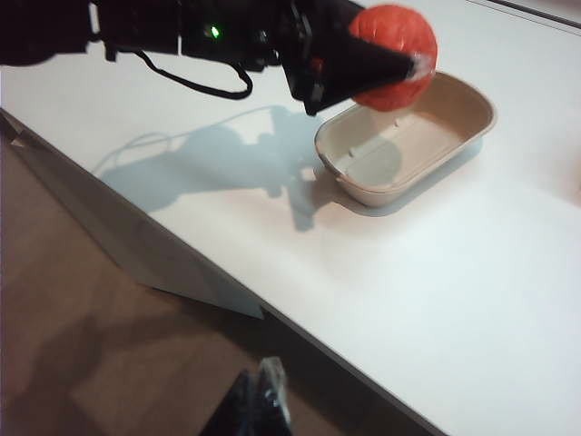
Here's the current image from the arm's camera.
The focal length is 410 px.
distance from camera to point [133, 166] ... 0.47 m.
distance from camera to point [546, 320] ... 0.35 m.
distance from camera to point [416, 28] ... 0.29 m.
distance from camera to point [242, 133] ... 0.49 m.
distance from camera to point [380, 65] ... 0.28 m.
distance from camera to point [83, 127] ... 0.51 m.
